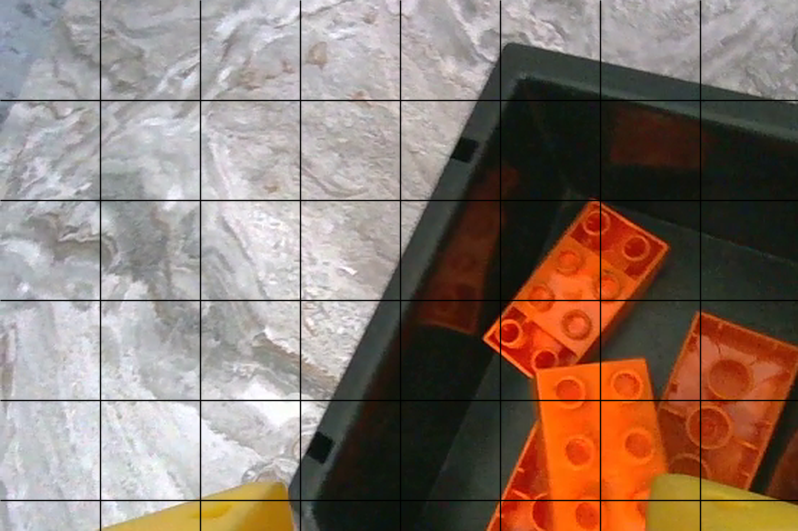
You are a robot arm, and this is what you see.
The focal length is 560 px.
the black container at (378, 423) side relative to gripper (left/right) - Left
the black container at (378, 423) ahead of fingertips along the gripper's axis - 5.7cm
